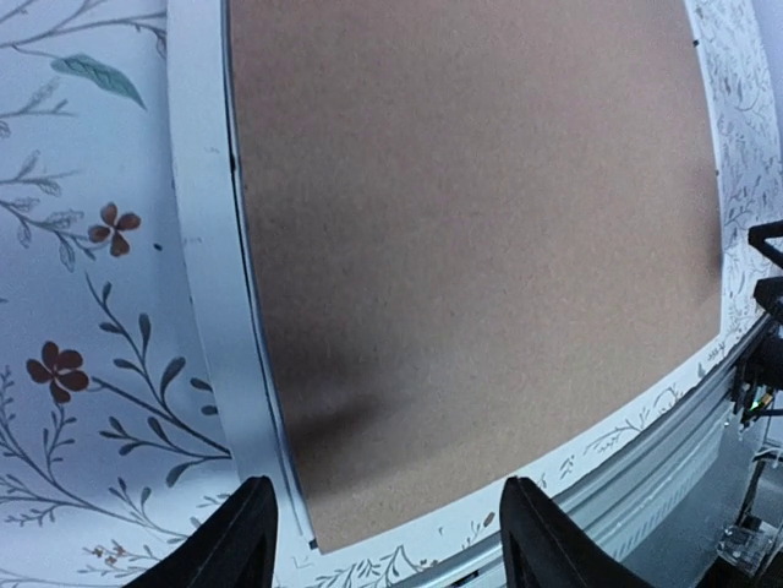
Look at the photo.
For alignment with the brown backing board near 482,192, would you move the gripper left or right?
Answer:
right
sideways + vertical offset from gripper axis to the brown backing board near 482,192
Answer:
3.3 cm to the right, then 5.6 cm up
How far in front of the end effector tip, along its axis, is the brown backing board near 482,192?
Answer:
about 8.3 cm
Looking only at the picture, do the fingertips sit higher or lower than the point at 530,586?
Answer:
higher
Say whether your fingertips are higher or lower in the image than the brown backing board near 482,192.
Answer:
lower
